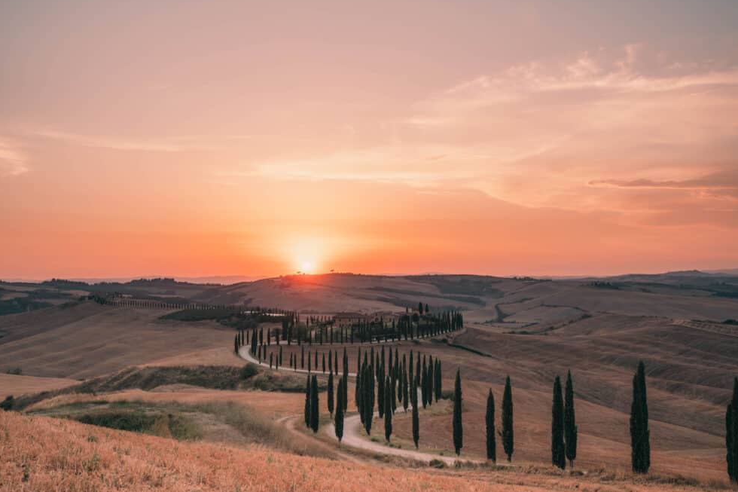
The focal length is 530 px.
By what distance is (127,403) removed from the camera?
64.4 meters

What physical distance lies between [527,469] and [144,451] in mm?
37297

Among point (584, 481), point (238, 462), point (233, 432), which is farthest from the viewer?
point (233, 432)

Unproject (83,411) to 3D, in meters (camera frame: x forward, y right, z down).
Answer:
(59.22, -31.52, 18.32)

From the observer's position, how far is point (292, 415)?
245 feet

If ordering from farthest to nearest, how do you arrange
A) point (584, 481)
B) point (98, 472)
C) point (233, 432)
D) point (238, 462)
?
1. point (233, 432)
2. point (584, 481)
3. point (238, 462)
4. point (98, 472)

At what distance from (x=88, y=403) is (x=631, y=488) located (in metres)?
59.7

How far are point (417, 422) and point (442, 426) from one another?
11.7 meters

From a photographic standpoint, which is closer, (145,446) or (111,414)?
(145,446)

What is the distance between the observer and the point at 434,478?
108ft

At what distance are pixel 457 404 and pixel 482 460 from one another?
8.70m

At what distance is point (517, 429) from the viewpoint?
7530 cm

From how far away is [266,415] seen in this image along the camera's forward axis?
69.1 meters

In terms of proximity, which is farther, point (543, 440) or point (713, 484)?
point (543, 440)

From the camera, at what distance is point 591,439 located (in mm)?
75375

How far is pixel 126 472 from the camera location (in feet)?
66.4

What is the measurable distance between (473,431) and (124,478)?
6070 centimetres

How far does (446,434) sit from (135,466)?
56.3 metres

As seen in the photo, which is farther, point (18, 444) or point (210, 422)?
point (210, 422)

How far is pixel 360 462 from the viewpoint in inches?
1954

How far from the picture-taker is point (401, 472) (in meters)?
35.1

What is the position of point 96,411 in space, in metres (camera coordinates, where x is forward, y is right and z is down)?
(58.18, -29.66, 18.00)

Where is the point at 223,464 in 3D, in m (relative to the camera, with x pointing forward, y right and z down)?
(24.82, -6.76, 10.17)
